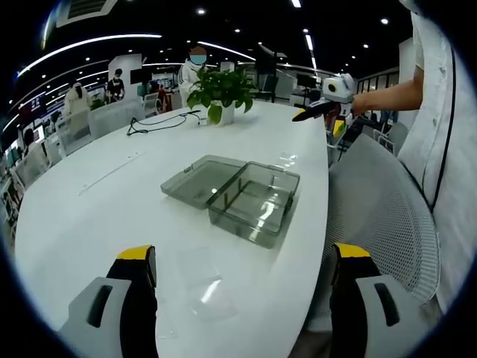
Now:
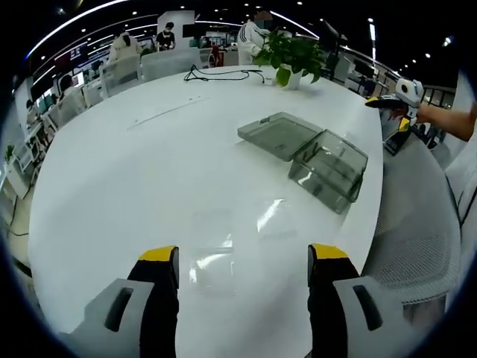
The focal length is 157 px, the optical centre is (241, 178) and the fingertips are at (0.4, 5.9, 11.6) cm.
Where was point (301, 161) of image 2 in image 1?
[219, 205]
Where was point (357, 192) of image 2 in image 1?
[288, 219]
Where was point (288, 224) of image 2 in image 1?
[212, 271]
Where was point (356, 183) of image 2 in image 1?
[286, 209]
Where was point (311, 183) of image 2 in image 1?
[232, 226]
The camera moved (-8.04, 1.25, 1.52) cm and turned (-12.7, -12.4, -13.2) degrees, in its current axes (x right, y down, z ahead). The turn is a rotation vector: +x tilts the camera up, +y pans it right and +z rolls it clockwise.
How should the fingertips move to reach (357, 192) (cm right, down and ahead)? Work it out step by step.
Match in image 1: (288, 219)
Lens distortion: too large to triangulate
Depth by eye ≈ 18.1 cm
Right of the camera ≈ 16.6 cm
Down from the camera ≈ 2.1 cm
Offset = (right, down, depth) − fingertips = (16.6, 2.1, 18.1) − (0.4, 5.9, 11.6) = (16.2, -3.8, 6.5) cm
Between the fingers? no
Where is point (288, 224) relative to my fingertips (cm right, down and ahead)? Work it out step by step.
Match in image 1: (212, 271)
Lens distortion: too large to triangulate
Depth by eye ≈ 19.6 cm
Right of the camera ≈ 6.2 cm
Down from the camera ≈ 6.1 cm
Offset = (right, down, depth) − fingertips = (6.2, 6.1, 19.6) − (0.4, 5.9, 11.6) = (5.8, 0.2, 8.0) cm
Between the fingers? no
